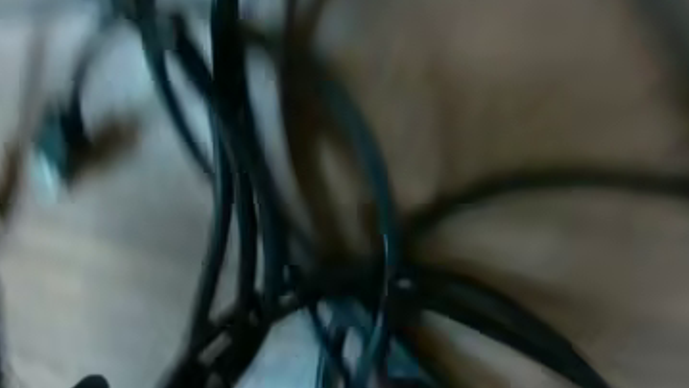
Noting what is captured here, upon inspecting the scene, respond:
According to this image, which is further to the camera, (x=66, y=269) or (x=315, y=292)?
(x=66, y=269)

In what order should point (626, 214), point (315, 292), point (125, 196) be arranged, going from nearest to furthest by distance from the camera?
point (626, 214) < point (315, 292) < point (125, 196)

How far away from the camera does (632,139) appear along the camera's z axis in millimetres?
112

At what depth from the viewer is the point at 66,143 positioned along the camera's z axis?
0.551 ft

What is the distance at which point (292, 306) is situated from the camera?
0.467ft

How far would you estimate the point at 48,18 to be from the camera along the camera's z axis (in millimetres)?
169

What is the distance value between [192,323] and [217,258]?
0.80 inches

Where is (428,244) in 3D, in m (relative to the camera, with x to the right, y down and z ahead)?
(0.016, 0.010, 0.129)

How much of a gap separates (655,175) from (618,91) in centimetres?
1.5

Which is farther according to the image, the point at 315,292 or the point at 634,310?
the point at 315,292

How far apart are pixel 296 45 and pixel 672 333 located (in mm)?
89

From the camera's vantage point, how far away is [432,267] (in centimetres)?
12.9

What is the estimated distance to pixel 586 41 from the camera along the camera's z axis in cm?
11.3

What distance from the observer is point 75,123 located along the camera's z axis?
16.9cm

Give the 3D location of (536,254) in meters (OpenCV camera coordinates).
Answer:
(0.035, 0.011, 0.121)

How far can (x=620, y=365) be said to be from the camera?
11.7 cm

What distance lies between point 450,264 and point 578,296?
0.023 meters

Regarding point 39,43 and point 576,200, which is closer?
point 576,200

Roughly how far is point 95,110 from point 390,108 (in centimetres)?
8.6

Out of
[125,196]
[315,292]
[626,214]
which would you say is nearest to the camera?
[626,214]

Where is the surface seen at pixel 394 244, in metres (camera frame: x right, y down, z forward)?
(0.010, 0.010, 0.131)

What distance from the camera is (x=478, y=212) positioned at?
12.4 centimetres

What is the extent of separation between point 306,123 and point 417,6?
0.033m
